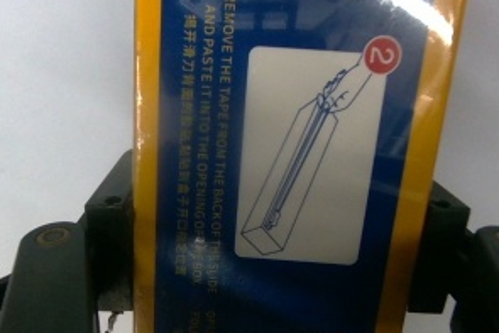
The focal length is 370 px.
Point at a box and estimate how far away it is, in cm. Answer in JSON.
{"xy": [296, 43], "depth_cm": 6.5}
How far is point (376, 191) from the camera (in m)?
0.07
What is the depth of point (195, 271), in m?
0.07
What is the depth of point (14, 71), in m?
0.13
